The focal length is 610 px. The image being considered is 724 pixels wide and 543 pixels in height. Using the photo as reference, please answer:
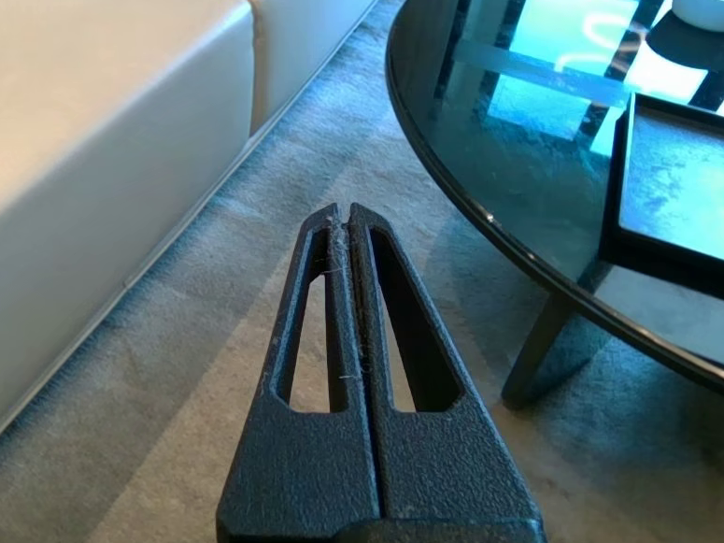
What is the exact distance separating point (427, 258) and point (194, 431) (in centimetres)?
50.6

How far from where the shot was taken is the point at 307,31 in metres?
1.092

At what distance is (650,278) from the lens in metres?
0.532

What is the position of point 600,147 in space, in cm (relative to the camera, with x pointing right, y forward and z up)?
(24.6, 65.6, 13.0)

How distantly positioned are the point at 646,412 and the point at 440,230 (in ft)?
1.469

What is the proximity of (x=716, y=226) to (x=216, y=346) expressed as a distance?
2.169ft

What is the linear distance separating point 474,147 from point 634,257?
185mm

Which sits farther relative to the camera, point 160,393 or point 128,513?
point 160,393

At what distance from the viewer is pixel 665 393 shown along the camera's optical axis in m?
0.970

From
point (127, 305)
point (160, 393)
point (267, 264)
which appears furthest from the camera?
point (267, 264)

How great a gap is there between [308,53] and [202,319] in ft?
1.792

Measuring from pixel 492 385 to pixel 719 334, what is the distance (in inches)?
18.27

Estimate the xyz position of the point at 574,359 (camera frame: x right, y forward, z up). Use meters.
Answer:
(0.297, 0.894, -0.124)

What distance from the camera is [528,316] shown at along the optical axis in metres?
1.041

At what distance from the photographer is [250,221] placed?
1107 mm

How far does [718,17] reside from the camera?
845 millimetres

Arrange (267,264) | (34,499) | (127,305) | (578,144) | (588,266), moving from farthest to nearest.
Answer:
(267,264), (127,305), (34,499), (578,144), (588,266)

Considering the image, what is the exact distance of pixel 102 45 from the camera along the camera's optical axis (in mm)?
693

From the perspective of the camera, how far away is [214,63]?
800mm

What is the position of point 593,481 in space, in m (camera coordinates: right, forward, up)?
(0.311, 0.861, -0.285)

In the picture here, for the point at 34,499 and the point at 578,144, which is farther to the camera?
the point at 34,499

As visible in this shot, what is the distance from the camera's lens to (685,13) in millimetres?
869
